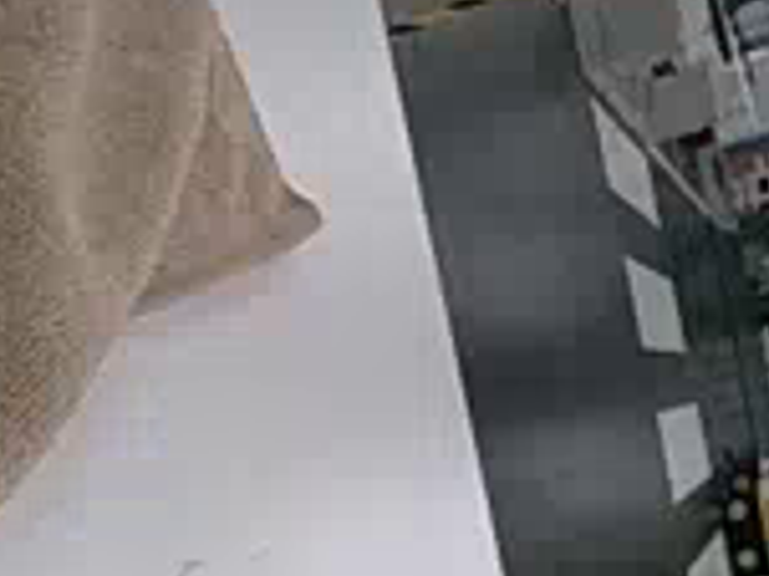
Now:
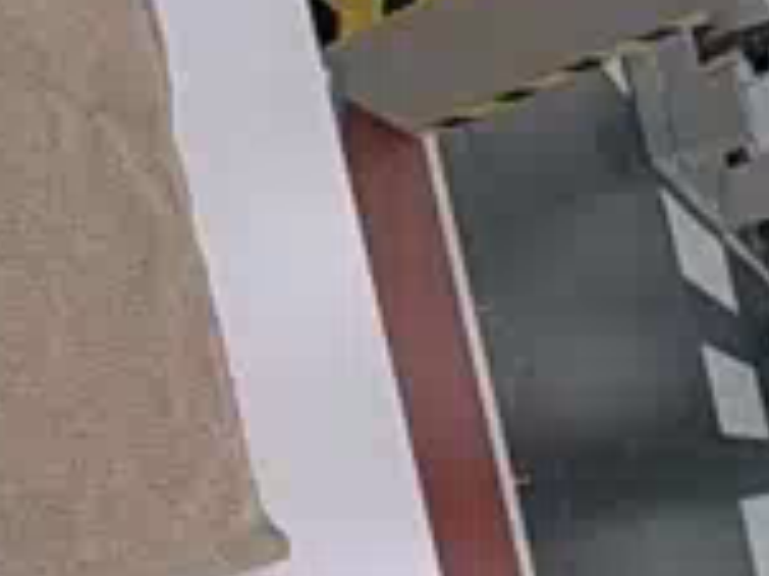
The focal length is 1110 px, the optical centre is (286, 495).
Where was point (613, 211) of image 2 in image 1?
[548, 126]
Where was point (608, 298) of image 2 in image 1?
[540, 211]
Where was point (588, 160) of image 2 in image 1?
[526, 75]
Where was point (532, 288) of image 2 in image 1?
[470, 200]
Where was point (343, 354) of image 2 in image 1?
[405, 311]
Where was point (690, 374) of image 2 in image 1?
[613, 290]
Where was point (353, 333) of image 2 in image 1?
[411, 289]
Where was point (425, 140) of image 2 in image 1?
hidden
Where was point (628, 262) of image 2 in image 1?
[560, 174]
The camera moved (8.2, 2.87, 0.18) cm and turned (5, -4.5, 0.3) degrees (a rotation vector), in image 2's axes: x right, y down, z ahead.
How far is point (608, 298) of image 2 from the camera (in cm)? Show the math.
Same point in image 1: (540, 211)
Lens distortion: small
Corrected for the turn = (540, 211) rotated by (-5, 4.5, -0.3) degrees = (627, 306)
Shift in x = 627 − 608 = 19 px
Pixels from centre = 627 − 286 = 341 px
Depth = (focal length × move right − pixels from centre × move ahead) ÷ shift = (1110 × 8.2 − 341 × 0.18) ÷ 19 = (9102 − 61.38) ÷ 19 = 9040.62 ÷ 19 = 475.8 cm
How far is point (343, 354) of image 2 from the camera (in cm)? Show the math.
Same point in image 1: (405, 311)
Lens distortion: small
Corrected for the turn = (405, 311) rotated by (-5, 4.5, -0.3) degrees = (492, 407)
Shift in x = 492 − 343 = 149 px
Pixels from centre = 492 − 286 = 206 px
Depth = (focal length × move right − pixels from centre × move ahead) ÷ shift = (1110 × 8.2 − 206 × 0.18) ÷ 149 = (9102 − 37.08) ÷ 149 = 9064.92 ÷ 149 = 60.8 cm
